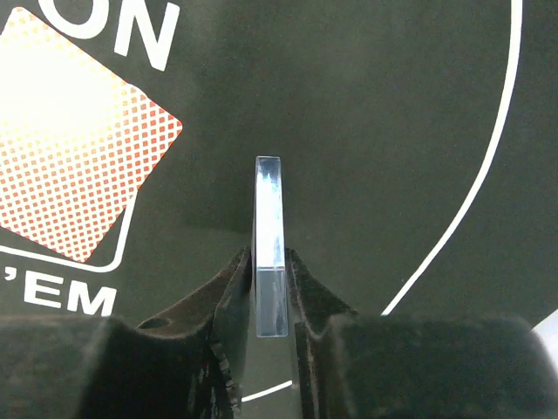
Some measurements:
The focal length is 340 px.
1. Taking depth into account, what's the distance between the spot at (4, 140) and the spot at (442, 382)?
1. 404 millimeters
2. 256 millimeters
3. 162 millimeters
3
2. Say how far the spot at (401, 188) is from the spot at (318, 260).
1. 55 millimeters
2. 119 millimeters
1
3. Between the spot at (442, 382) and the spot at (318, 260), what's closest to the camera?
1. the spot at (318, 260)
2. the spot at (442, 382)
2
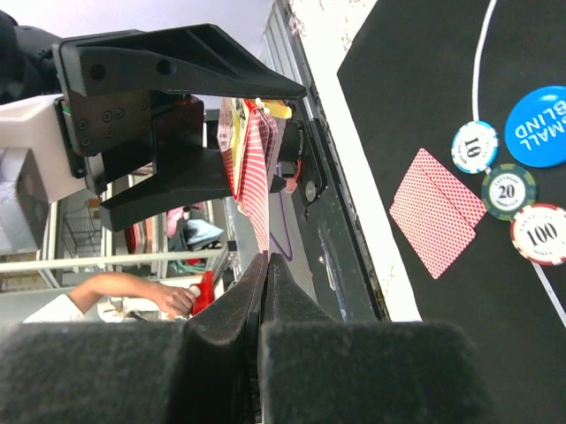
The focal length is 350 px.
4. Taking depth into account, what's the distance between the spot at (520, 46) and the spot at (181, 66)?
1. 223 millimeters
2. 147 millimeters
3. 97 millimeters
1
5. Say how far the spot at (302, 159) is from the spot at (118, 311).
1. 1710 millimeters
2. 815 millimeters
2
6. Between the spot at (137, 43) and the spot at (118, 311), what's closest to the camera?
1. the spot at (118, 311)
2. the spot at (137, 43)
2
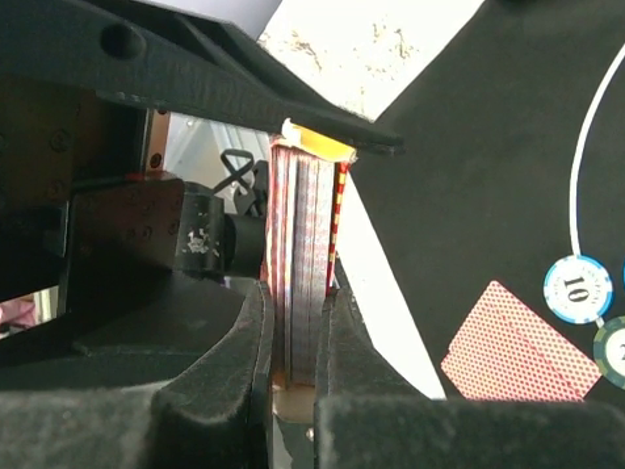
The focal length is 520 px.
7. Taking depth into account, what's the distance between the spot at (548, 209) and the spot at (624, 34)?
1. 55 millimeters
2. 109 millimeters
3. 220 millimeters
2
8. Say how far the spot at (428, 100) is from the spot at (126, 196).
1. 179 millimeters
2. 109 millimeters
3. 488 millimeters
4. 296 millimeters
4
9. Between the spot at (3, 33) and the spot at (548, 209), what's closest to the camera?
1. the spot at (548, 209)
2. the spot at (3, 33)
2
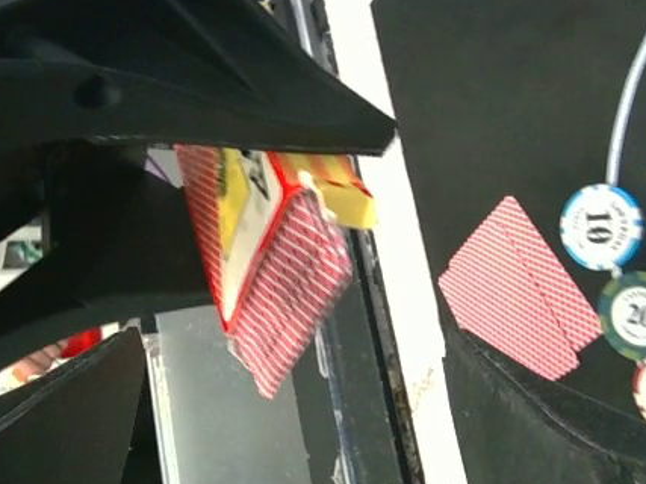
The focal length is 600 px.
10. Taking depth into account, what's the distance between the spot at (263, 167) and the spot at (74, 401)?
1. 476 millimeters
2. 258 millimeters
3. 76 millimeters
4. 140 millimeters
3
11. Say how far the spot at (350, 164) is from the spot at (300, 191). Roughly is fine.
21 millimeters
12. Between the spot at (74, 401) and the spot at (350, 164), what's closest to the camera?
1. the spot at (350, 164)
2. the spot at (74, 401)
2
